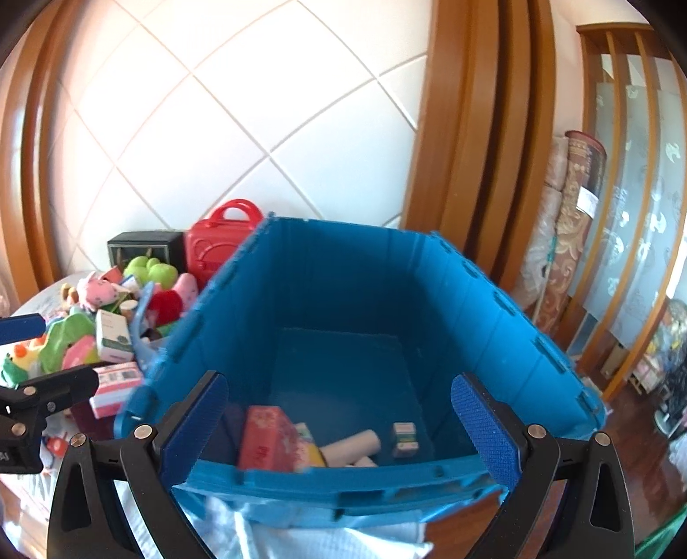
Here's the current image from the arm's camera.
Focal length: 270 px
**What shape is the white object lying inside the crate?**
Cylindrical

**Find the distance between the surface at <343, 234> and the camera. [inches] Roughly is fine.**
Approx. 24in.

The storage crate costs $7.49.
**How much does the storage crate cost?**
$7.49

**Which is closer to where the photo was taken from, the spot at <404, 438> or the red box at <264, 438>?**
The red box.

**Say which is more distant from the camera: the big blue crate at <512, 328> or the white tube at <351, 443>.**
The white tube.

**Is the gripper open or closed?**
Open

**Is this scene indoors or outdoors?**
Indoors

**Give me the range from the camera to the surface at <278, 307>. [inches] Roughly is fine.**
Approx. 25in.

